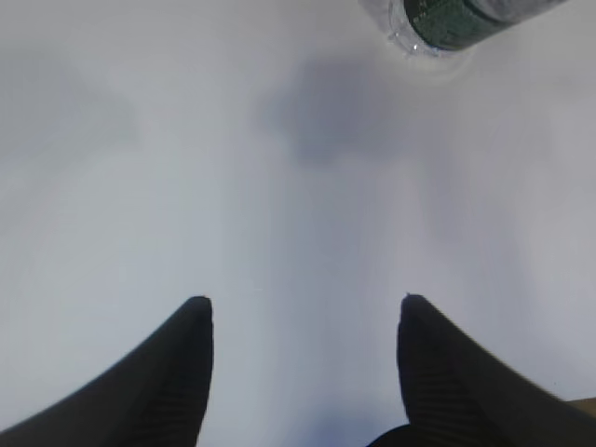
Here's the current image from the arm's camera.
Of pixel <47, 390> and pixel <560, 311>, the lower depth value goes to pixel <47, 390>.
The depth of pixel <103, 57> is 26.7 cm.
In terms of distance to the camera, between pixel <457, 411> and pixel <8, 142> the larger belongs to pixel <8, 142>.
The camera depth at pixel <290, 218> is 29.6 cm.
From the lens, pixel <408, 25> is about 28.1 cm away.
The Euclidean distance from pixel <103, 57> to pixel <457, 411> measures 26.4 cm.
